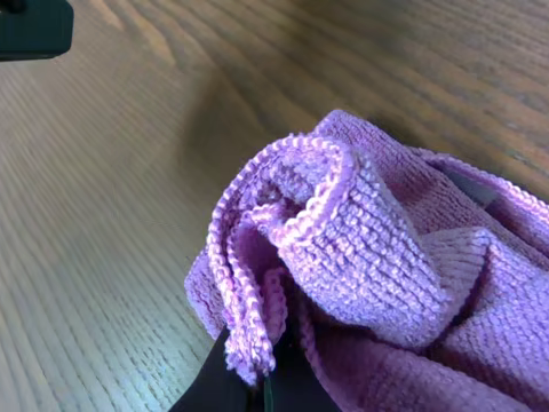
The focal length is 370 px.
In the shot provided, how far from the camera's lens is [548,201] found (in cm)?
14.0

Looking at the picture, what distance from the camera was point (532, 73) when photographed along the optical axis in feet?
0.523

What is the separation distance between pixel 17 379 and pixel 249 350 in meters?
0.163

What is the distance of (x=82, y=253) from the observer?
185mm

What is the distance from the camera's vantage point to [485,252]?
109 millimetres

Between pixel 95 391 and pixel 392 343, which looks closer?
pixel 392 343

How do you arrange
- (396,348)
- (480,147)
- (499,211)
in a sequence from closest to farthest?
(396,348), (499,211), (480,147)

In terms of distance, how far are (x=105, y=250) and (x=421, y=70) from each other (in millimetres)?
174

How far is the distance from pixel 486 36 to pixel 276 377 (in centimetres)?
17.9

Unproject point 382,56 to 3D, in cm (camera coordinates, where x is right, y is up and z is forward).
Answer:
(5.2, 7.2, 18.1)

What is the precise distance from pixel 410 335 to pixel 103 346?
133 millimetres

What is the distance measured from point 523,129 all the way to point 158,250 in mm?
164

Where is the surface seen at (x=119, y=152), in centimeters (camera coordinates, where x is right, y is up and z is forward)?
(-8.7, 3.0, 20.3)

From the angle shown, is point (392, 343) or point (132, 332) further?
point (132, 332)

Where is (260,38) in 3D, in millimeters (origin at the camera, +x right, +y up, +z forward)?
(-8, 93, 205)

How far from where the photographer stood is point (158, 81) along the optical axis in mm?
214

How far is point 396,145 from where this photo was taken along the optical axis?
0.136 meters

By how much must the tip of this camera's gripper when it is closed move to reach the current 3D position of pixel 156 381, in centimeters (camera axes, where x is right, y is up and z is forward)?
(-4.4, -3.9, 5.8)

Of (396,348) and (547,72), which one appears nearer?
(396,348)

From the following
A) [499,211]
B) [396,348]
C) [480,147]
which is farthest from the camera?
[480,147]

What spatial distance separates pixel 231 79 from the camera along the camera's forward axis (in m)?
0.200

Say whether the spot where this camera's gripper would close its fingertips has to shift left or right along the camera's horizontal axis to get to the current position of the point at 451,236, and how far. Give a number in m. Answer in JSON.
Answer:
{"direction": "right", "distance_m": 0.058}

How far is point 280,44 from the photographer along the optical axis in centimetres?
20.0

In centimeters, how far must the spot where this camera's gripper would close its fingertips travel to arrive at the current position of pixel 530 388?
7.2

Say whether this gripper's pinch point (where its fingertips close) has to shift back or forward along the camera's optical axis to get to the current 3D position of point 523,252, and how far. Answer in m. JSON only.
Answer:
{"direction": "forward", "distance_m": 0.022}

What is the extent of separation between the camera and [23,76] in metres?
0.253

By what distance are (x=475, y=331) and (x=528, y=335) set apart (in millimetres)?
12
